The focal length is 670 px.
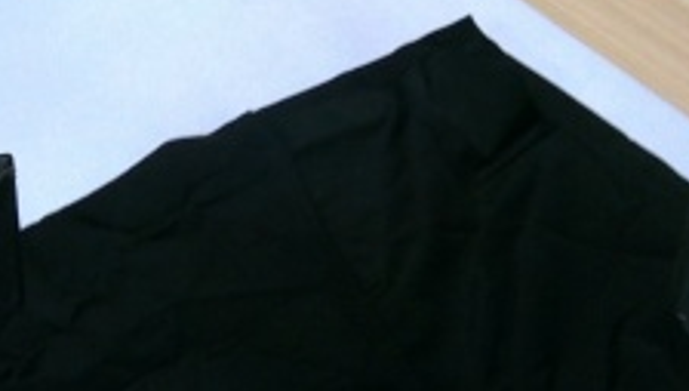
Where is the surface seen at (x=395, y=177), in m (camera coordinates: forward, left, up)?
(0.245, -0.018, 0.007)

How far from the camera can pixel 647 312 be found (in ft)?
0.745

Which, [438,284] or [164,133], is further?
[164,133]

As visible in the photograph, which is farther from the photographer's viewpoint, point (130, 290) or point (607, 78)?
point (607, 78)

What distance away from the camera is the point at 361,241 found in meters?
0.233

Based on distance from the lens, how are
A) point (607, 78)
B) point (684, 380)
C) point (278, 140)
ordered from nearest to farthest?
point (684, 380) → point (278, 140) → point (607, 78)

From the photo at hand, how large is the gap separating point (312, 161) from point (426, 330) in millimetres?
70

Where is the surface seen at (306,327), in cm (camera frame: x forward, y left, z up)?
(21.9, 1.3, -4.2)

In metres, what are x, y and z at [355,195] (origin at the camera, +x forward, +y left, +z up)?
(0.240, -0.003, 0.000)

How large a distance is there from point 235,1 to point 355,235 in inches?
5.60

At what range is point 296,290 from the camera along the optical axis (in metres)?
0.224

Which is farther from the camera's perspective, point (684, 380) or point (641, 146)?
point (641, 146)

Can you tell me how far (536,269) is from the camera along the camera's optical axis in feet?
0.767

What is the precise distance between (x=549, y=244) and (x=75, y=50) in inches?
8.62

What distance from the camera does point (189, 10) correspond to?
1.010 feet

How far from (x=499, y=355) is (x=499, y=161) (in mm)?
73

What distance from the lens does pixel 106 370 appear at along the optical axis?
0.217 meters

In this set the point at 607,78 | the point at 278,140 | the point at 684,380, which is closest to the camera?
the point at 684,380

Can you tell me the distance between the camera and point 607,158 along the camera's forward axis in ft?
0.846

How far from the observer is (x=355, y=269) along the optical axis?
22.8 centimetres

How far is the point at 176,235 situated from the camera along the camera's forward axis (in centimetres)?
23.3

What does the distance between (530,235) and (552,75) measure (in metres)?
0.079

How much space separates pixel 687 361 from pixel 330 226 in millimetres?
116
